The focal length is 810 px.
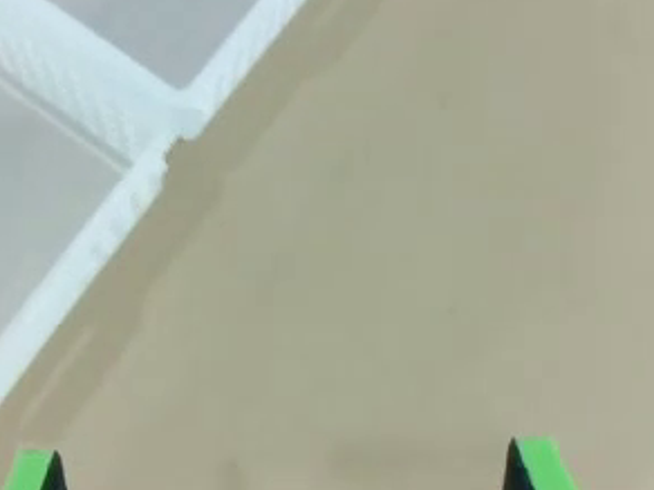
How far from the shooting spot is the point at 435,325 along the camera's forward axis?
34.3 centimetres

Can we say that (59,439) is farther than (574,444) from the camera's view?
No

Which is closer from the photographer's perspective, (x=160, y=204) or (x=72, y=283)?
(x=72, y=283)

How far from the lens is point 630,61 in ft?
1.24

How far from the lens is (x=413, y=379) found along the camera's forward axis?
338 millimetres

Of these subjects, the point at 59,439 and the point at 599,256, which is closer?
the point at 59,439

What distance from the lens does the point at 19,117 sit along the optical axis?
340mm

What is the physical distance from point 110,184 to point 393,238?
12.3cm

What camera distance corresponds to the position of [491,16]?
1.230 ft

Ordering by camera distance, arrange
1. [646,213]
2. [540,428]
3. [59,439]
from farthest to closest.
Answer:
[646,213], [540,428], [59,439]

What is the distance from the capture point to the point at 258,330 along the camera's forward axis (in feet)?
1.10

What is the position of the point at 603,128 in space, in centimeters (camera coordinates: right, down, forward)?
(13.2, -5.5, 36.9)

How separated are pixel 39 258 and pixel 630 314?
0.26 m

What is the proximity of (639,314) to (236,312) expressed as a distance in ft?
0.60

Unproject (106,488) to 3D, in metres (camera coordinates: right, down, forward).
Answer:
(-0.090, 0.101, 0.316)

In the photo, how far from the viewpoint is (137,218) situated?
13.34 inches

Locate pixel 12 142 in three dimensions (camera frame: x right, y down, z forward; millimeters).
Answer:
(-138, -45, 338)

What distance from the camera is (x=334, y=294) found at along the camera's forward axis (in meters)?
0.34

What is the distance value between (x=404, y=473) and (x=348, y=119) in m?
0.15

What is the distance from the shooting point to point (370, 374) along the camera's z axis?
336 mm

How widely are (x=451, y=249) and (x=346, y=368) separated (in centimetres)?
6.9

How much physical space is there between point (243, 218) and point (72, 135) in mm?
83

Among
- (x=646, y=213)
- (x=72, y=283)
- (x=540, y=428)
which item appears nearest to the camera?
(x=72, y=283)
